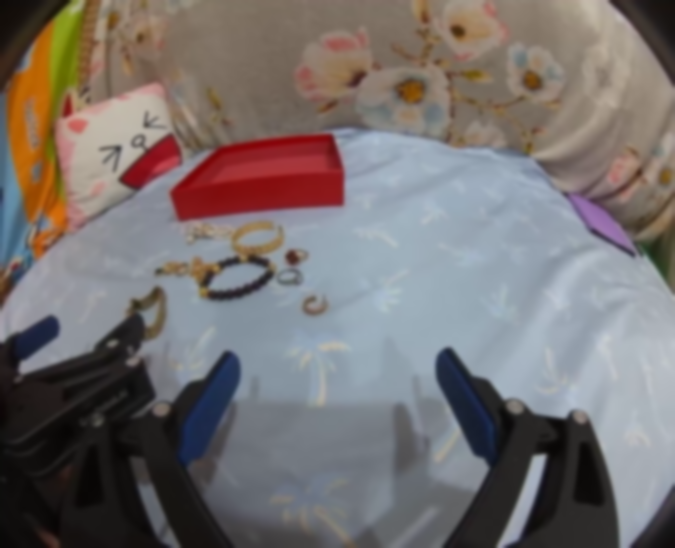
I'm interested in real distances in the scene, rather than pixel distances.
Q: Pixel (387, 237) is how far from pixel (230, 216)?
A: Approx. 208mm.
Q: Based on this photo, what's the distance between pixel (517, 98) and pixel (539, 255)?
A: Approx. 452mm.
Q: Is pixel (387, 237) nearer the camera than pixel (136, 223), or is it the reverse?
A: Pixel (387, 237).
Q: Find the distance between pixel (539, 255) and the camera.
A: Approx. 255mm.
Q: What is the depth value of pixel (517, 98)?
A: Approx. 385mm.
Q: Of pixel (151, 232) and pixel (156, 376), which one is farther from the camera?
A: Pixel (151, 232).
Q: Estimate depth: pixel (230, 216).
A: Approx. 323mm.
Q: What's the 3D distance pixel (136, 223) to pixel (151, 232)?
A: Approx. 78mm.
